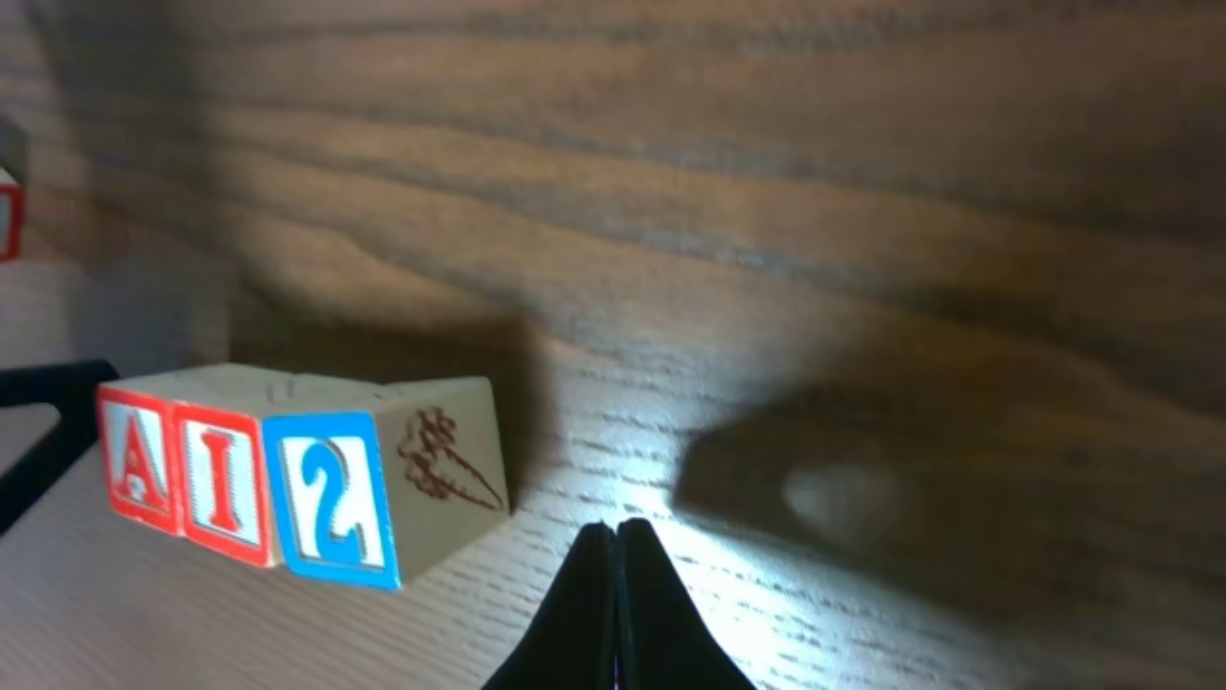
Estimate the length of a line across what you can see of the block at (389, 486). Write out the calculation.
Actual size ≈ 4.0 cm
Endpoints: (275, 506), (502, 468)
Size in pixels = √((502 − 275)² + (506 − 468)²) = 230 px
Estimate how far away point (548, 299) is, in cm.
11.5
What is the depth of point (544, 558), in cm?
12.2
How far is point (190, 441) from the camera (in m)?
0.12
